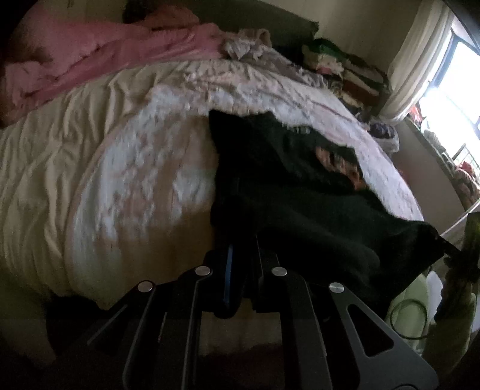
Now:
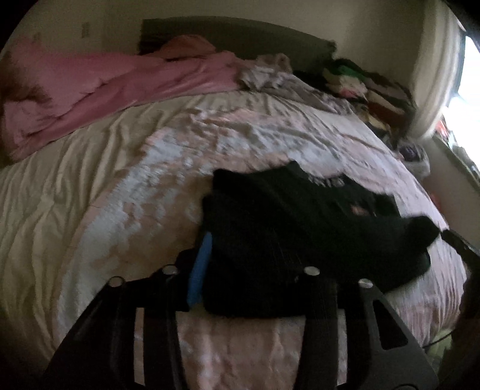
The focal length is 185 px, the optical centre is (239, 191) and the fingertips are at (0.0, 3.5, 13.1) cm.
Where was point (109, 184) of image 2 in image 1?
[121, 121]
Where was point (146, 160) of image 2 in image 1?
[151, 104]
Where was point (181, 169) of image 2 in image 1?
[182, 110]
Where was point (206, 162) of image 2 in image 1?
[202, 106]
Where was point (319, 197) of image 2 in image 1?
[289, 136]
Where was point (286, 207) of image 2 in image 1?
[264, 136]
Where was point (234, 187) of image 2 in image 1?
[226, 120]
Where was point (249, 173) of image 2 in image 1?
[236, 115]
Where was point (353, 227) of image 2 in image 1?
[316, 161]
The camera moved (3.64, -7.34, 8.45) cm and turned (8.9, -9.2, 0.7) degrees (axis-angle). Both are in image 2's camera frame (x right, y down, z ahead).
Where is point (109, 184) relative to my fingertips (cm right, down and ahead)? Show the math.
In image 1: (121, 121)
Lens distortion: large, but it mostly cancels out here
Without the rotation = (121, 121) rotated by (-8.9, 9.2, -0.7) degrees = (162, 158)
Parallax in x = 162 - 109 = 53 px
Pixels from centre = 162 - 239 = -77 px
Depth = (focal length * move right - pixels from centre * move ahead) / parallax = (185 * 3.64 - (-77) * 8.45) / 53 = (673.4 - (-650.65)) / 53 = 1324.05 / 53 = 25.0 cm
Right of the camera ~ -21.3 cm
Down from the camera ~ -1.2 cm
From the fingertips = (right, down, depth) - fingertips = (-21.3, -1.2, 25.0) - (0.0, 3.5, 13.1) = (-21.3, -4.7, 11.9) cm
If I closed now, would that point be between the fingertips? no
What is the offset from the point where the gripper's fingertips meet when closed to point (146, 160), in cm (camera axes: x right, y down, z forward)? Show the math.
In image 1: (151, 104)
Lens distortion: too large to triangulate
Depth ~ 30.7 cm
Right of the camera ~ -17.1 cm
Down from the camera ~ -5.7 cm
From the fingertips = (right, down, depth) - fingertips = (-17.1, -5.7, 30.7) - (0.0, 3.5, 13.1) = (-17.1, -9.2, 17.6) cm
If I closed now, would that point be between the fingertips? no
